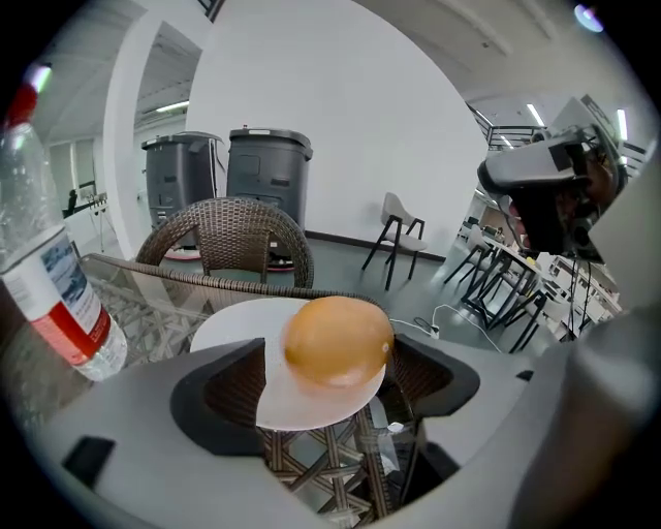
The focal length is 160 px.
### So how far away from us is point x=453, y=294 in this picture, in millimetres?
Estimated at 1497 millimetres.

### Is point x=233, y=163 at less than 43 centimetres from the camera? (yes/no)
No.

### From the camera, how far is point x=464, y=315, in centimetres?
The depth is 123.8 centimetres.

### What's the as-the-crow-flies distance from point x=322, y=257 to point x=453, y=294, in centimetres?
About 154.8 centimetres, straight-line.

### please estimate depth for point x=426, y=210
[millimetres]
Somewhere near 1831 millimetres.

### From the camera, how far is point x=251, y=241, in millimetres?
About 517 millimetres.

